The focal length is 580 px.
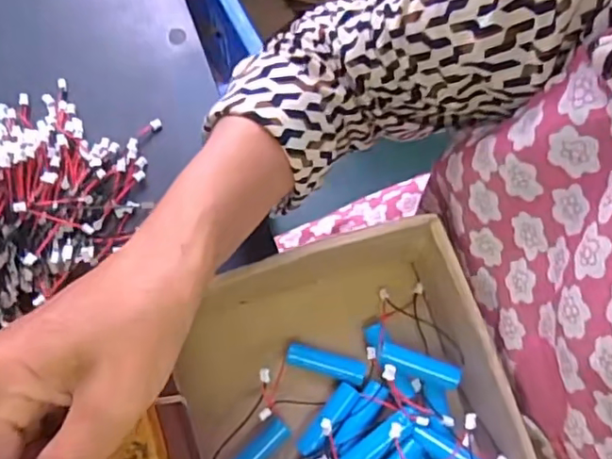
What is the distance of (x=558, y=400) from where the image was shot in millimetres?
281

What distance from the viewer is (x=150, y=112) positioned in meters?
0.411

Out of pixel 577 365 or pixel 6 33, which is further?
pixel 6 33

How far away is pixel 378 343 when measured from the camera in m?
0.358

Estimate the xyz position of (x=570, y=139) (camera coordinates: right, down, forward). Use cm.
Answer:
(11.1, -3.8, 25.1)

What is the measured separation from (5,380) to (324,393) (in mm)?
205

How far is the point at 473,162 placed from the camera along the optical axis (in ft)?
1.007

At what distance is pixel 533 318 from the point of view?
0.982ft

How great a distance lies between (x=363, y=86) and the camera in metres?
0.333

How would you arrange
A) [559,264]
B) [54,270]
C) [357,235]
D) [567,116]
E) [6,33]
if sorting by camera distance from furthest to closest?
[6,33]
[54,270]
[357,235]
[559,264]
[567,116]

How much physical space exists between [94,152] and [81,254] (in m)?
0.073

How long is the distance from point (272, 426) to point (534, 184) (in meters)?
0.200

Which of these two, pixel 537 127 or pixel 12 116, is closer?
pixel 537 127

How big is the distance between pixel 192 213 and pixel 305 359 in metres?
0.150

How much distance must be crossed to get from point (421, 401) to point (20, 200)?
0.281 meters

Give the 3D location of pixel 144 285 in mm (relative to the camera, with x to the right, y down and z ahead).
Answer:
(-60, 21, 212)

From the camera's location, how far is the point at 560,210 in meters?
0.273

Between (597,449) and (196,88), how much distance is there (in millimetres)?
329

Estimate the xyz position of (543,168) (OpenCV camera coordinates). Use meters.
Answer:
(0.107, -0.027, 0.268)

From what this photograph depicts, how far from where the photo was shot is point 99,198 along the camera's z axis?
0.389 metres

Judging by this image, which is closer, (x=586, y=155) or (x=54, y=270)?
(x=586, y=155)

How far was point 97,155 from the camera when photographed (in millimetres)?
396

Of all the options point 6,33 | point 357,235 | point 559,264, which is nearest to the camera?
point 559,264
